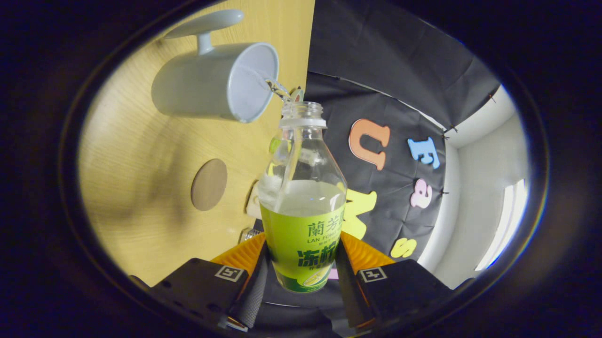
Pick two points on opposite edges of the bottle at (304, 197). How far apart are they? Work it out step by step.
Real size: about 5.6 cm
Edge pixels: (259, 197), (345, 197)
Size in pixels = 345 - 259 = 86 px
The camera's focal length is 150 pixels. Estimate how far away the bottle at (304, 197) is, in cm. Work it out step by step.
Depth = focal length * real size / size in pixels = 150 * 5.6 / 86 = 9.8 cm
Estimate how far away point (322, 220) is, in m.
0.088
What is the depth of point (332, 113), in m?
0.788
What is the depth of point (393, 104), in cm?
85.7
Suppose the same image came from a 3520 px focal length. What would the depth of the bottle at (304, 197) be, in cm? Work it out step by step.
Depth = focal length * real size / size in pixels = 3520 * 5.6 / 86 = 229.2 cm
